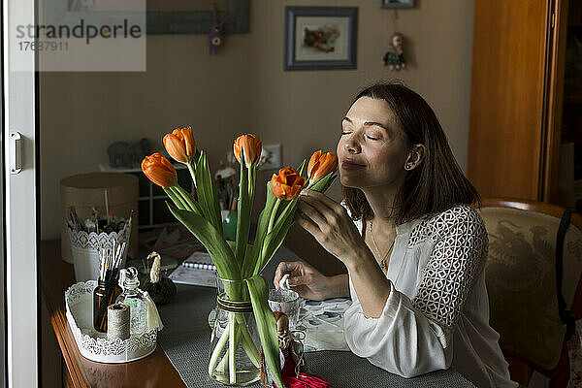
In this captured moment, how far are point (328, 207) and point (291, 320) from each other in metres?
0.21

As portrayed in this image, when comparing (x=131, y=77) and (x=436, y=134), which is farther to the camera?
(x=131, y=77)

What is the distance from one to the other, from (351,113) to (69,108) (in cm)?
87

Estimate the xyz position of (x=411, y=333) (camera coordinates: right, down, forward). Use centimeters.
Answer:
(20, 23, 121)

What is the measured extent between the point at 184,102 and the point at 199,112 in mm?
52

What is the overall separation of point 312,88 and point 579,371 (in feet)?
3.63

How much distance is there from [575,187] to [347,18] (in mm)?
917

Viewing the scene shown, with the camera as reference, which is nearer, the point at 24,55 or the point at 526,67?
the point at 24,55

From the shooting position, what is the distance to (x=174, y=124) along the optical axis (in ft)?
6.77

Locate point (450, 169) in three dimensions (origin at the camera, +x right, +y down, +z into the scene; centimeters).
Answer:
(31, -5, 140)

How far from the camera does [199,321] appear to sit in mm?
1491

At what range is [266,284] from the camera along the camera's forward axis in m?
1.13

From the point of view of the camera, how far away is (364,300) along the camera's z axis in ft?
4.01

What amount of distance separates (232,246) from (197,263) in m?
0.70

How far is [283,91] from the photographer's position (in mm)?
2203

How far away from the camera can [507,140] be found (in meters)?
2.40

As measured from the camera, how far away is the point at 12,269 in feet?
5.07

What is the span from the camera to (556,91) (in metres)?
2.24

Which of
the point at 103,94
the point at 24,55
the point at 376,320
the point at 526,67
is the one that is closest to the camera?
the point at 376,320

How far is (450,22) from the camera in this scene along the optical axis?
2443 mm

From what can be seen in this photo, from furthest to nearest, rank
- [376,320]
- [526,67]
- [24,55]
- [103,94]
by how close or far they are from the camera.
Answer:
1. [526,67]
2. [103,94]
3. [24,55]
4. [376,320]

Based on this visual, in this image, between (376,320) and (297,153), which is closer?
(376,320)

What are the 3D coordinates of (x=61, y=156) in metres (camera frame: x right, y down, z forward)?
(-0.62, -0.10, 1.93)
